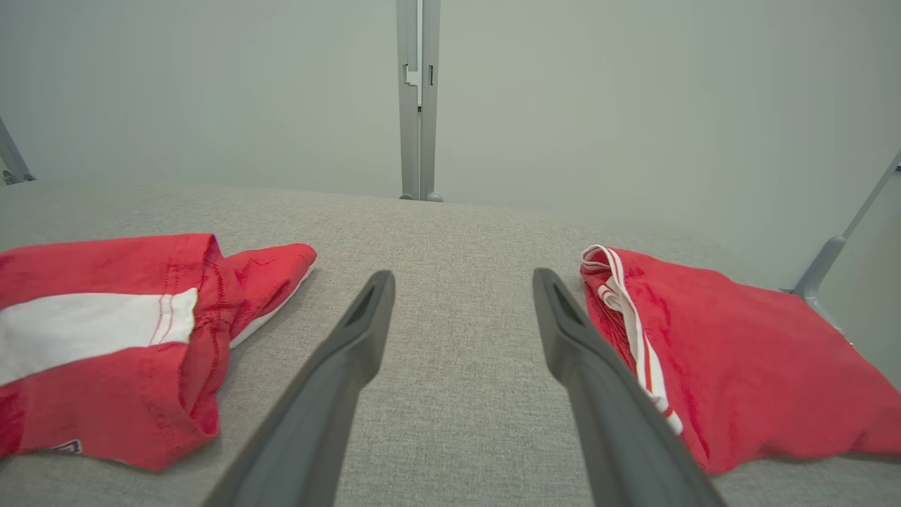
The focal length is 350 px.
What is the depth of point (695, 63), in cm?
62.6
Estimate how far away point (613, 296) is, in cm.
25.9
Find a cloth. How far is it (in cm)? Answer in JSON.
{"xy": [129, 310], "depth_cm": 17.5}
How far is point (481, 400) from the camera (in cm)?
21.0
